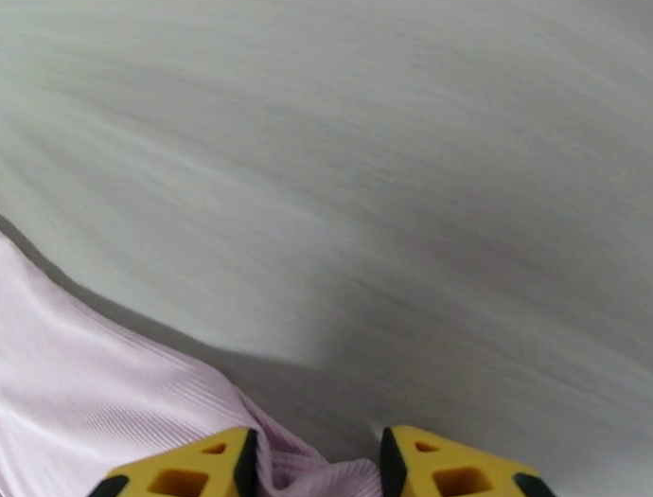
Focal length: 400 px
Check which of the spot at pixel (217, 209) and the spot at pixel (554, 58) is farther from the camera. In terms of distance to the camera, between the spot at pixel (217, 209) and the spot at pixel (554, 58) the larger belongs to the spot at pixel (217, 209).
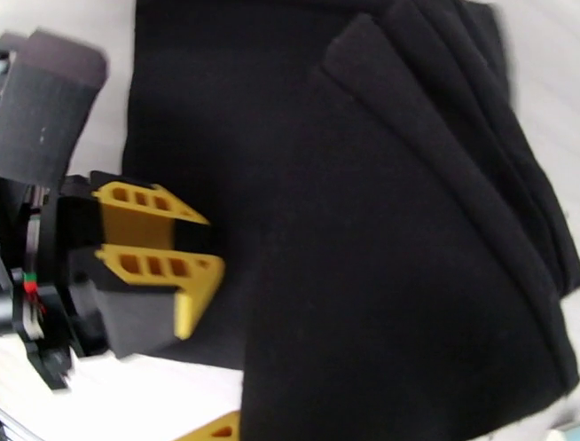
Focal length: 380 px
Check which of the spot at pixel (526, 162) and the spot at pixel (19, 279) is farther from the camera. In terms of distance to the camera, between the spot at pixel (526, 162) and the spot at pixel (19, 279) the larger belongs to the spot at pixel (526, 162).
